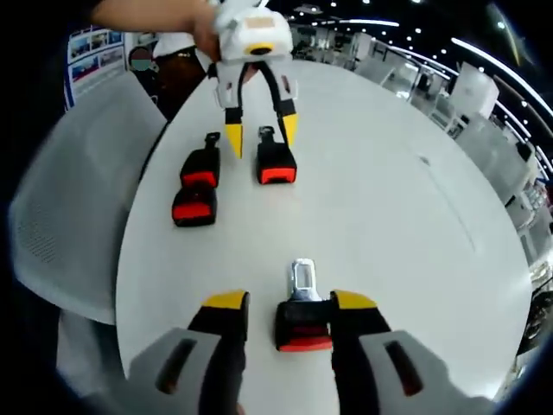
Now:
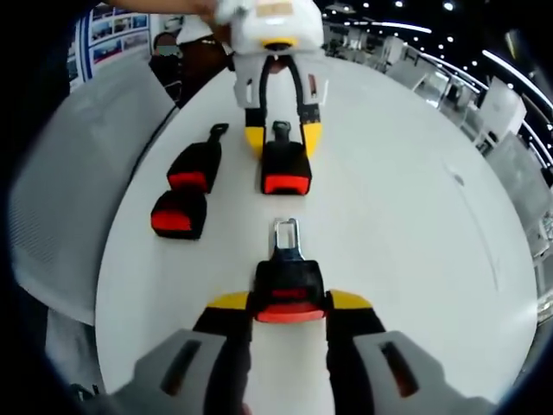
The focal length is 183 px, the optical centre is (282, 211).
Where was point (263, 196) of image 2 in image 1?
[260, 187]
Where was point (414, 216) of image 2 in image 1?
[384, 191]
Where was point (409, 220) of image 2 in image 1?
[381, 195]
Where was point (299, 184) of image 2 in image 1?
[287, 174]
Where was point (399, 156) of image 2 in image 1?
[368, 145]
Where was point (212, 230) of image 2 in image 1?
[223, 216]
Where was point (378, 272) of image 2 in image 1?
[360, 234]
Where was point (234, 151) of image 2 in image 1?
[230, 154]
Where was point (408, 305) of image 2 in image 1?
[390, 258]
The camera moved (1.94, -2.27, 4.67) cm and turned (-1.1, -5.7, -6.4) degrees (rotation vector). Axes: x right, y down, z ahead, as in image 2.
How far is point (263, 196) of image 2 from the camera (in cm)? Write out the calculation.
Same point in image 1: (260, 187)
Lens distortion: small
Corrected for the turn = (260, 187) rotated by (1.1, 5.7, 6.4) degrees = (281, 182)
Disparity in x = 281 − 263 = 18 px
Pixels from centre = 281 − 282 = -1 px
Depth = (focal length × move right − pixels from centre × move ahead) ÷ disparity = (183 × 1.94 − (-1) × 4.67) ÷ 18 = (355.02 − (-4.67)) ÷ 18 = 359.69 ÷ 18 = 20.0 cm
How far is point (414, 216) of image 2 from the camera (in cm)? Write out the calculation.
Same point in image 1: (384, 191)
Lens distortion: too large to triangulate
Estimated depth ≈ 19.0 cm
